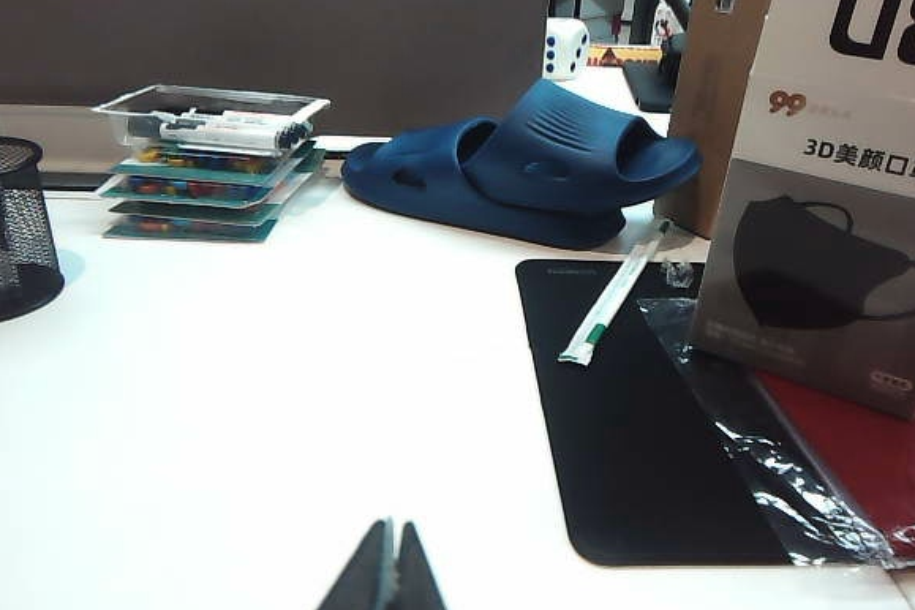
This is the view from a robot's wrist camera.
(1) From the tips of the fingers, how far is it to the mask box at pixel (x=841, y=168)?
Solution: 341 mm.
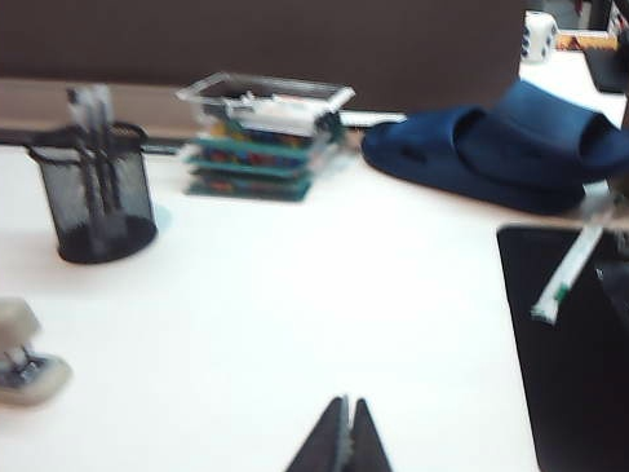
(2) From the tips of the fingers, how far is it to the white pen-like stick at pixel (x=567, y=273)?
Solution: 434 mm.
